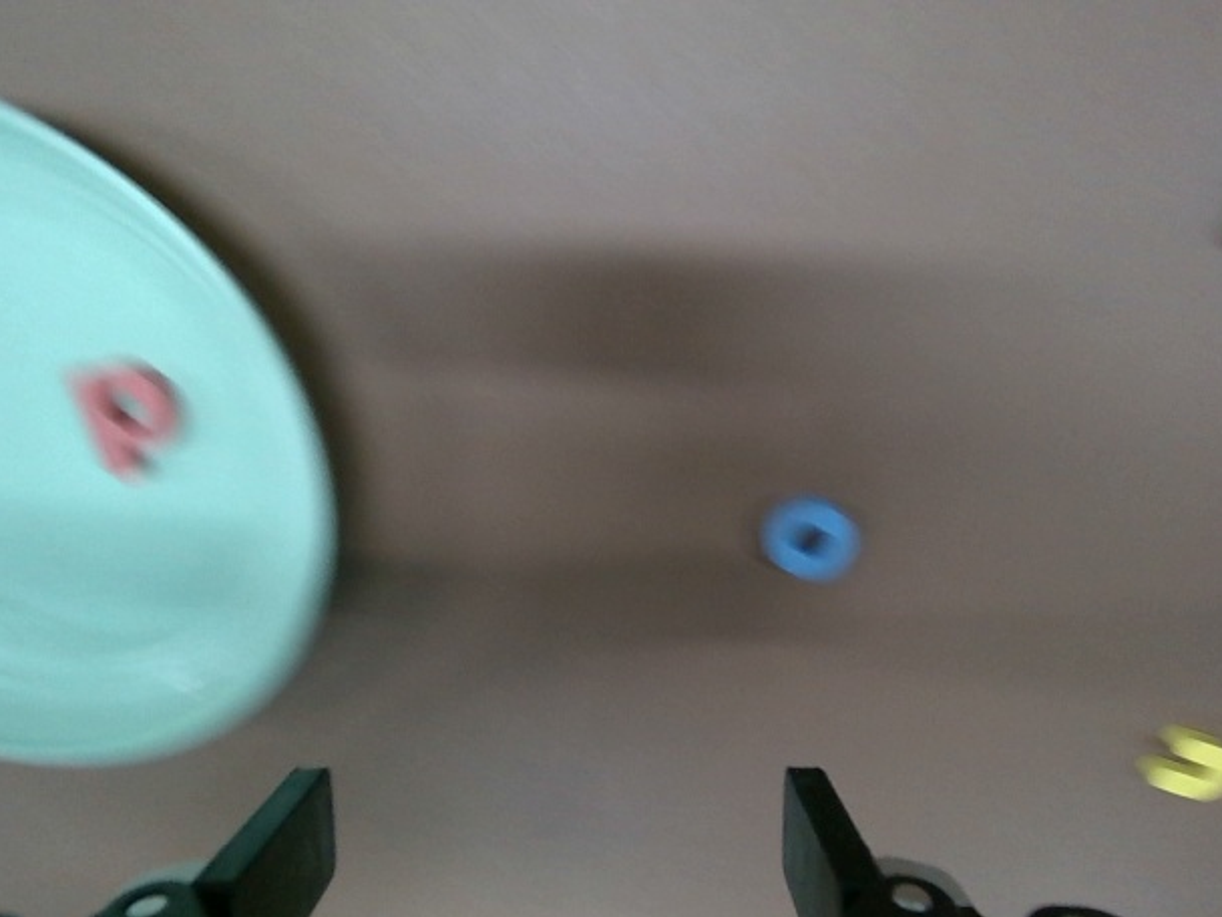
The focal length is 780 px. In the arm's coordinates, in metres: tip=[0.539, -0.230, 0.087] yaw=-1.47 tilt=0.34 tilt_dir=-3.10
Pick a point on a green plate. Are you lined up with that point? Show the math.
Green plate: at (141, 604)
Spot straight below the gripper: (581, 566)
Offset right in the image: about -0.142 m
Offset up in the image: about -0.009 m
Image right, in the arm's axes = (cos(yaw), sin(yaw)) = (cos(-1.47), sin(-1.47)) = (0.101, -0.995)
Image up, in the arm's axes = (-sin(yaw), cos(yaw)) = (0.995, 0.101)
Move = offset right * image right + offset up * image up = -0.142 * (0.101, -0.995) + (-0.009) * (0.995, 0.101) = (-0.023, 0.140) m
Target = tip + move = (0.539, -0.230) + (-0.023, 0.140) = (0.516, -0.090) m
Length of the move = sqrt((-0.023)^2 + 0.140^2) = 0.142 m
Lined up (within 0.02 m)? 0.142 >= 0.02, so no
